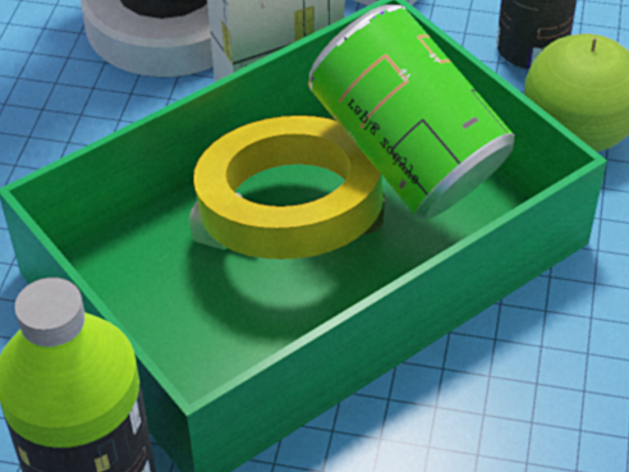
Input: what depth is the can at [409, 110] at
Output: 773 mm.
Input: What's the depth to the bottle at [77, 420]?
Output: It's roughly 642 mm from the lens.
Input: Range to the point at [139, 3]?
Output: That's 961 mm.
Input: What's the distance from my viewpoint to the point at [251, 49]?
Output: Roughly 916 mm.
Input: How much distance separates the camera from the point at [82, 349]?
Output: Close to 637 mm.
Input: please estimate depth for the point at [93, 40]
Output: Its depth is about 983 mm.
